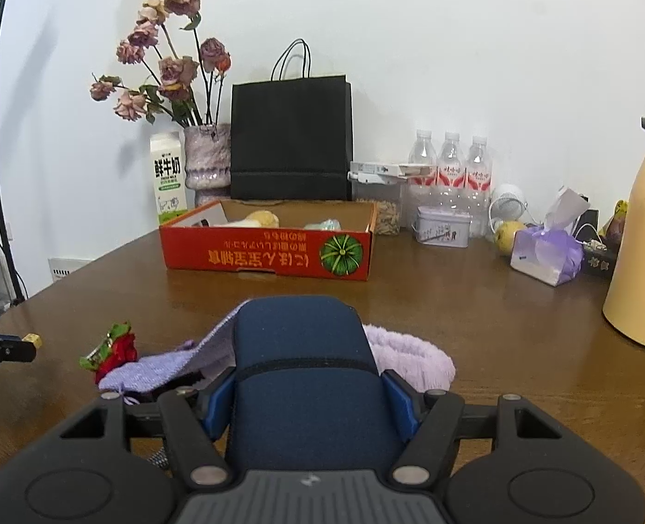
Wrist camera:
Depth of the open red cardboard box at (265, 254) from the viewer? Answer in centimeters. roughly 48.3 centimetres
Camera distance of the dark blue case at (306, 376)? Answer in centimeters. roughly 11.7 centimetres
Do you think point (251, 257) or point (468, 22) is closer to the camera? point (251, 257)
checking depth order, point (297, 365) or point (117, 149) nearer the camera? point (297, 365)
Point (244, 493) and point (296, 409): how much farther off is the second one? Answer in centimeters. roughly 5.7 centimetres
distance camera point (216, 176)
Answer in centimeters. roughly 72.3 centimetres
